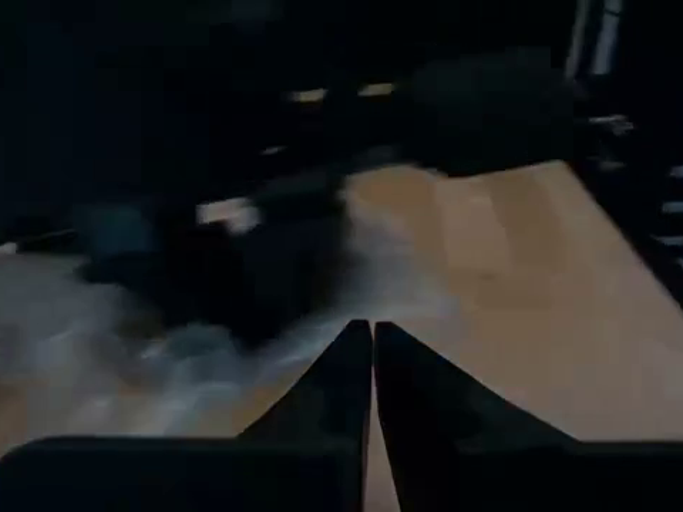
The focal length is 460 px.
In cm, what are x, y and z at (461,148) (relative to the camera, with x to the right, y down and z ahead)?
(2.9, -2.6, 11.2)

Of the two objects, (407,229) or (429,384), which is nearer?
(429,384)

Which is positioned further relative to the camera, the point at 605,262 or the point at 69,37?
the point at 605,262

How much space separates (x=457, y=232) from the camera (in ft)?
1.131

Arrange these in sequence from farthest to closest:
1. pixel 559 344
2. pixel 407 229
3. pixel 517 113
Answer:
pixel 407 229 > pixel 559 344 > pixel 517 113

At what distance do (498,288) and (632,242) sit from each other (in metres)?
0.104

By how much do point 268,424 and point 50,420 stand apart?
242mm

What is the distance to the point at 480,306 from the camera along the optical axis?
280 millimetres

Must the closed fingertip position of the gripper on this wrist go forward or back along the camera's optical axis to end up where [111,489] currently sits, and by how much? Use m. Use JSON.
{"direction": "back", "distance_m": 0.076}

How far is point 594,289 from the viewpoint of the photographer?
0.928ft

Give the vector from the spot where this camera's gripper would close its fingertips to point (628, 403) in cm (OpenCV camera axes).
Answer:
(12.8, 4.9, 10.9)

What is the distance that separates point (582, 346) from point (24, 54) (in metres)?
0.264

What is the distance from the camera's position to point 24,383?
0.263m

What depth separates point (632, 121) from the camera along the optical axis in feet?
1.640

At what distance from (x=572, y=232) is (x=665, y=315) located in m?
0.088

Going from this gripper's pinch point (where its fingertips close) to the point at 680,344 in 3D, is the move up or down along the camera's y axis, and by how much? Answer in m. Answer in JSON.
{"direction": "down", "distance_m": 0.026}

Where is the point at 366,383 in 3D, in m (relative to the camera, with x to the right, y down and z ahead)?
(0.004, 0.021, 0.076)

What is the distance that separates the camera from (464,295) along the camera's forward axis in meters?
0.289

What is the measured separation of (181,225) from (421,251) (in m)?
0.227

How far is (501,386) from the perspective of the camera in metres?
0.233

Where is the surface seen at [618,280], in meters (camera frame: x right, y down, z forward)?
(0.170, 0.015, 0.287)

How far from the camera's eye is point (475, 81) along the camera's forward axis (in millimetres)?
109

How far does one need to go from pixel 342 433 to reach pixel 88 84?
0.222 ft

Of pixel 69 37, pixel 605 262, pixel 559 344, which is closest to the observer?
pixel 69 37

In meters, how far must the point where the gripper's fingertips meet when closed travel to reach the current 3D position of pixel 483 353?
0.161

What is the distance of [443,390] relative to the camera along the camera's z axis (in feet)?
0.230

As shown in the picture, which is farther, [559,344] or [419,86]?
[559,344]
